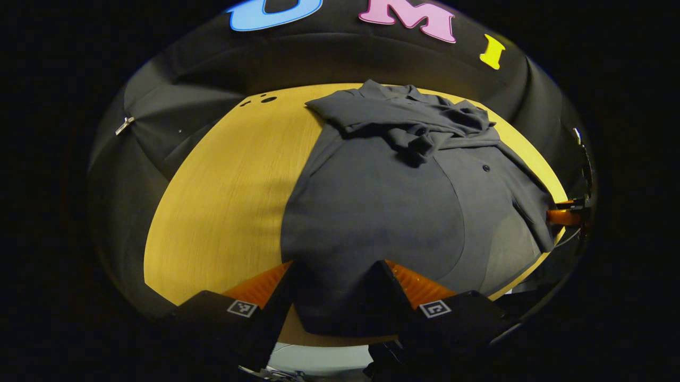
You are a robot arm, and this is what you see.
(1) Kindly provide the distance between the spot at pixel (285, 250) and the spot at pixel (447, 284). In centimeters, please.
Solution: 16.1 cm
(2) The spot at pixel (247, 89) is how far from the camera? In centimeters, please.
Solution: 44.9 cm
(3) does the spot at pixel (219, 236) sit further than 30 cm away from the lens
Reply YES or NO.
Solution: NO
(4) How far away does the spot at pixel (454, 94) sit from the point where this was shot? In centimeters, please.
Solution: 49.3 cm
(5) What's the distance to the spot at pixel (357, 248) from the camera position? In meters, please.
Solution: 0.149 m
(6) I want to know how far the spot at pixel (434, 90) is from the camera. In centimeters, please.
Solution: 49.9 cm
